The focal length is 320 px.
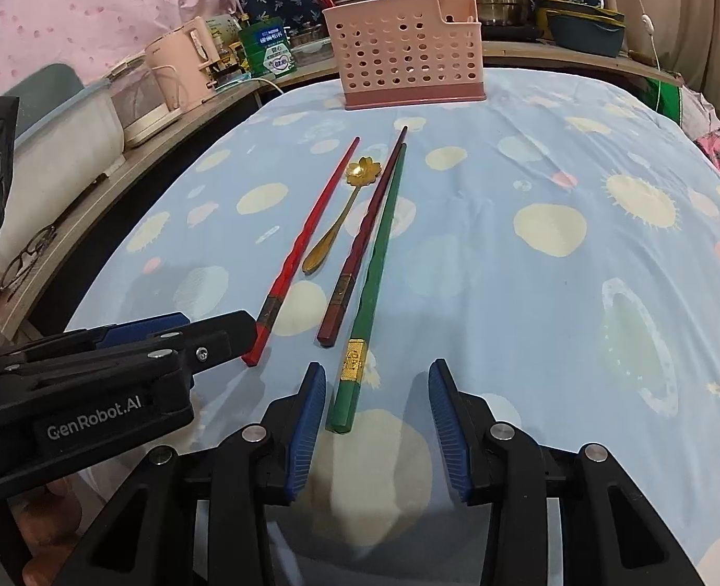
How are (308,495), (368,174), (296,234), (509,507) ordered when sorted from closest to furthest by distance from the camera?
1. (509,507)
2. (308,495)
3. (296,234)
4. (368,174)

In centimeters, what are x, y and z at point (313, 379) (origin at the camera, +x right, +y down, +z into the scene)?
(-1.6, 3.0, 10.9)

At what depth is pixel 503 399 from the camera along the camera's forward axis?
11.0 cm

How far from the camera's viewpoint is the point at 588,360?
108mm

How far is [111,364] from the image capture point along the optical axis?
62 mm

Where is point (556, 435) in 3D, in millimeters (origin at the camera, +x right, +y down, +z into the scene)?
(71, 53, 94)

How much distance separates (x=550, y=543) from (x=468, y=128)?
31.0 cm

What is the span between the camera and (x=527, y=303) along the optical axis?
135 millimetres

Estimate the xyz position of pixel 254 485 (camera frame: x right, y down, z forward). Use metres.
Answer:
(-0.025, 0.044, 0.063)

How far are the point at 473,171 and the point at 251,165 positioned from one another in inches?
9.03

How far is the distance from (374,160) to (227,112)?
1.801 feet

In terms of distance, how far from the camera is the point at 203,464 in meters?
0.070

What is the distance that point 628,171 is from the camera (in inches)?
7.06

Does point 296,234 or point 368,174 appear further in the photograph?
point 368,174

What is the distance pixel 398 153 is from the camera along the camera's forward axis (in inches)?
9.88

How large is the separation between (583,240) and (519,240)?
4.0 cm

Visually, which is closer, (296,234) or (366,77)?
(296,234)

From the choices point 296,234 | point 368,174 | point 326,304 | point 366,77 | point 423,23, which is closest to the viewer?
point 326,304

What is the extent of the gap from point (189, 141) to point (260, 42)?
0.379 metres

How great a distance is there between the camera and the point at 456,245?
0.168 m

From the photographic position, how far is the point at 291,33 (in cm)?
100.0

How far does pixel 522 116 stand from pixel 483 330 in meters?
0.266

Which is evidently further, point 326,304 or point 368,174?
point 368,174
